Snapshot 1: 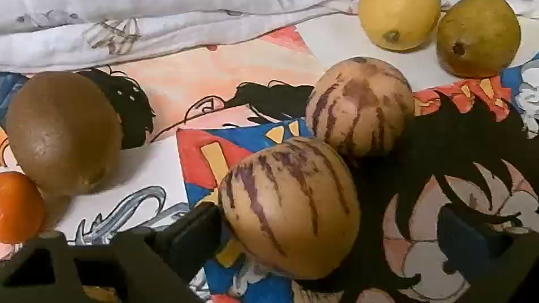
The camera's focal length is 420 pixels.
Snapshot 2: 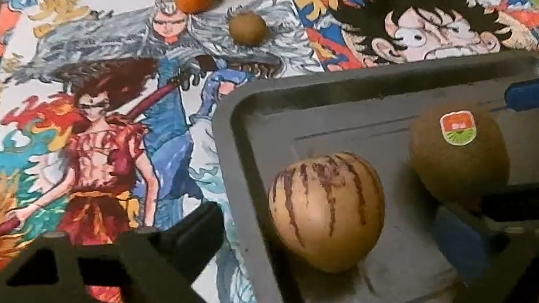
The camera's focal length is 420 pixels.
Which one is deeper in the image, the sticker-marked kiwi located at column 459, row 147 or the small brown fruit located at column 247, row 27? I'd go with the small brown fruit.
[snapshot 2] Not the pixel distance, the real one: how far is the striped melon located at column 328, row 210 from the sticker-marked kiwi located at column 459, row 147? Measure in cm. About 8.2cm.
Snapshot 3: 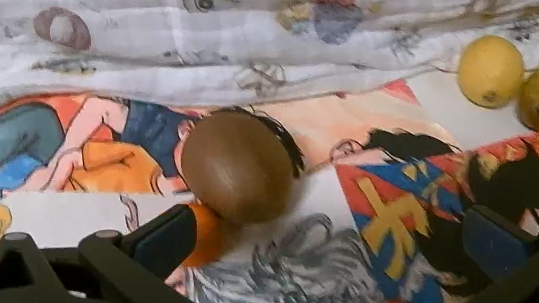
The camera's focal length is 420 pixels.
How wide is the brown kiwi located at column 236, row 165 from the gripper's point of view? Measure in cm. Around 6.5cm across.
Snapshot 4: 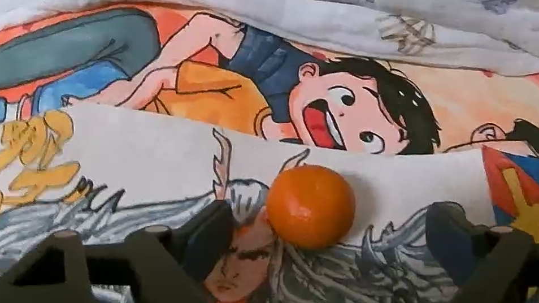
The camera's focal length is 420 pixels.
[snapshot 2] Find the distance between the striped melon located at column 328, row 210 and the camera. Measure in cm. The depth is 17.1cm.
